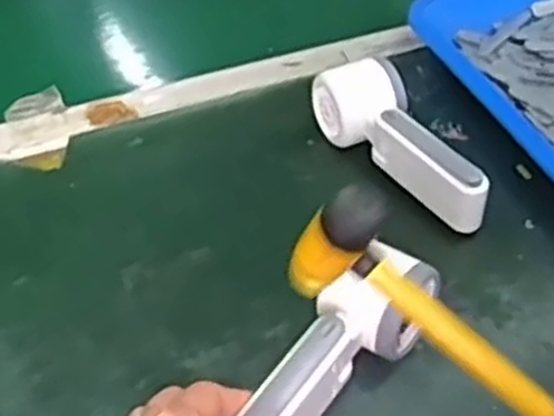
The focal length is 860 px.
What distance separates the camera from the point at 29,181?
0.62m

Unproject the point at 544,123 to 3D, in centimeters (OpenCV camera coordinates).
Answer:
(19.7, -6.2, 62.4)

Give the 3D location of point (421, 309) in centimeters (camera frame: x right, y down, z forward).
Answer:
(5.9, 4.1, 34.9)

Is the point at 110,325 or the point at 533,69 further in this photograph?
the point at 533,69

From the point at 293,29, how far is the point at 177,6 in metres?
0.24

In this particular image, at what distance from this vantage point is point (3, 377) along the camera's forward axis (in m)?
0.50

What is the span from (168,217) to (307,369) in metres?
0.20

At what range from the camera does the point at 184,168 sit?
63.8cm

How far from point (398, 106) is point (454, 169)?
0.277 ft

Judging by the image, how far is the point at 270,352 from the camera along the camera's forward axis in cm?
51.0

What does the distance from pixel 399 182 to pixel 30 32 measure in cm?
61.8

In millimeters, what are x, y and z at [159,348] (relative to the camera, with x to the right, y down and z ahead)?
(-70, 83, 517)

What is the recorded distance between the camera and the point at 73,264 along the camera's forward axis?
22.73 inches

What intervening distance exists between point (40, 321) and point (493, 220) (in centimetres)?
29.9

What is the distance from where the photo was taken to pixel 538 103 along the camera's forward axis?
64.6 centimetres

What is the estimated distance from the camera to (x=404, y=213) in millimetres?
588

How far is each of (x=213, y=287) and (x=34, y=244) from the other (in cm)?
12.9

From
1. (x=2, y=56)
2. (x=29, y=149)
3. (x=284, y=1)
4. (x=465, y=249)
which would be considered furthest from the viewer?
(x=284, y=1)

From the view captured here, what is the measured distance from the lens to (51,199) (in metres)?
0.61

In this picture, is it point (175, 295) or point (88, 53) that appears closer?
point (175, 295)

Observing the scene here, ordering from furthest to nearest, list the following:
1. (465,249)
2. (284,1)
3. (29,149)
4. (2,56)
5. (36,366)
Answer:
(284,1) → (2,56) → (29,149) → (465,249) → (36,366)

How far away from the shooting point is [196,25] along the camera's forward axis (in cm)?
181.0

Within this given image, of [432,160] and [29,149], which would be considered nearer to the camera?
[432,160]
